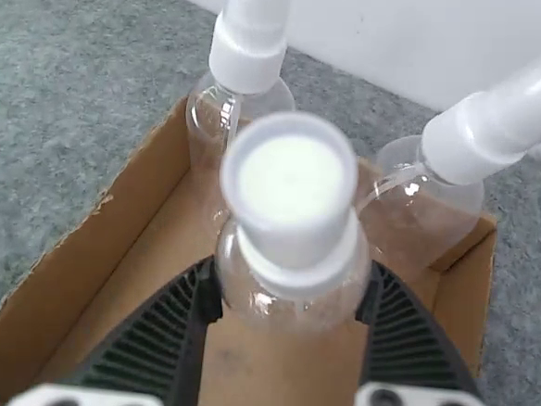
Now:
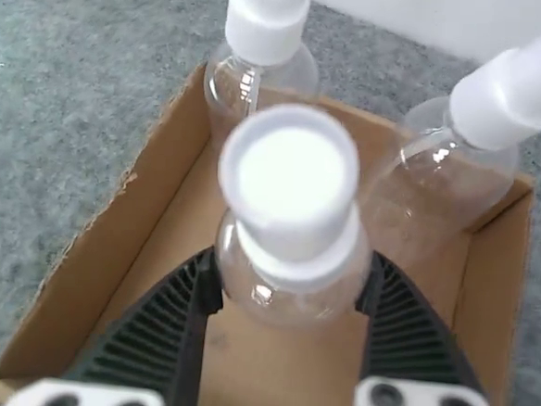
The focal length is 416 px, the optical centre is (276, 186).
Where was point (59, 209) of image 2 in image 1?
[30, 231]
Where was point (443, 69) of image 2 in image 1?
[416, 118]
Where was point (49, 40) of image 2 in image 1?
[38, 68]
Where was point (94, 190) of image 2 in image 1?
[69, 214]
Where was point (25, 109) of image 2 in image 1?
[7, 132]
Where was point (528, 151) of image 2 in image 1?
[494, 197]
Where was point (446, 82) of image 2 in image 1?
[418, 129]
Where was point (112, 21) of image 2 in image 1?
[102, 55]
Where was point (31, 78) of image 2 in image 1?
[16, 102]
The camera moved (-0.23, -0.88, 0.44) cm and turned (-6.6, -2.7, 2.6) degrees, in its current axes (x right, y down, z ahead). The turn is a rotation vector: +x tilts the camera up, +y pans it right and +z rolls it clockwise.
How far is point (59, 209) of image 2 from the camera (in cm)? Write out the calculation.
Same point in image 1: (30, 231)
Lens distortion: small
Corrected for the turn = (30, 231) rotated by (6.6, 2.7, -2.6) degrees = (59, 193)
Shift in y = 193 - 209 = -16 px
Pixels from centre = 193 - 186 = 7 px
Depth = (focal length × move down - pixels from centre × move ahead) / shift = (416 × (-0.88) - 7 × 0.44) / (-16) = (-366.08 - 3.08) / (-16) = -369.16 / (-16) = 23.1 cm
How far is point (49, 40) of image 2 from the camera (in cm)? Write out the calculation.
Same point in image 1: (38, 68)
Lens distortion: small
Corrected for the turn = (38, 68) rotated by (6.6, 2.7, -2.6) degrees = (49, 29)
Shift in y = 29 - 40 = -11 px
Pixels from centre = 29 - 186 = -157 px
Depth = (focal length × move down - pixels from centre × move ahead) / shift = (416 × (-0.88) - (-157) × 0.44) / (-11) = (-366.08 - (-69.08)) / (-11) = -297 / (-11) = 27.0 cm
